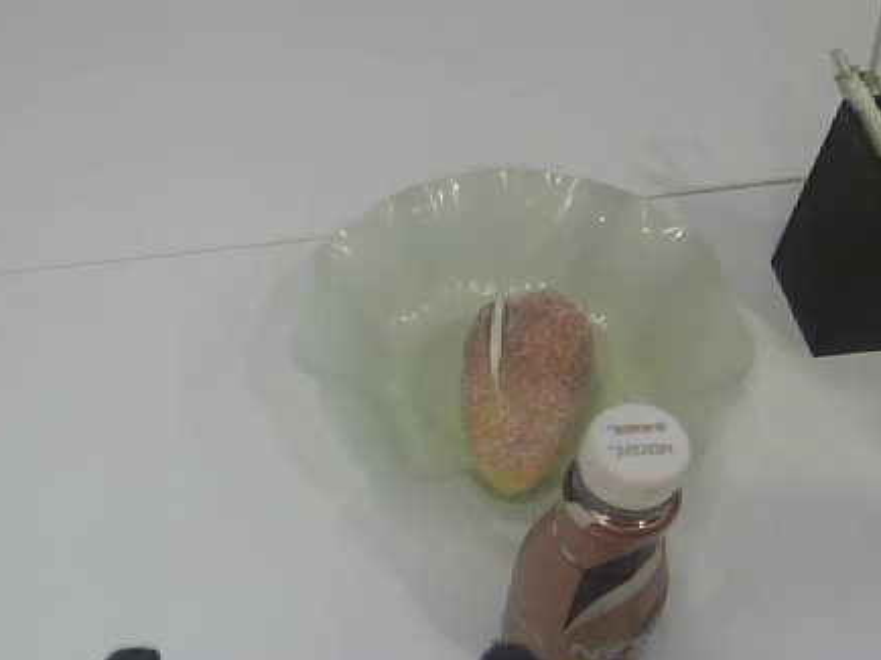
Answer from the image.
If something struck the pen holder located at (867, 224) on its right as seen in the photo, would the pen holder located at (867, 224) move toward the middle or the edge of the frame? The middle
Suppose a half-photo thumbnail must exclude the coffee. Which half, left or right, should it show? Left
Would turning the camera to the left make the coffee drift toward the edge of the frame? Yes
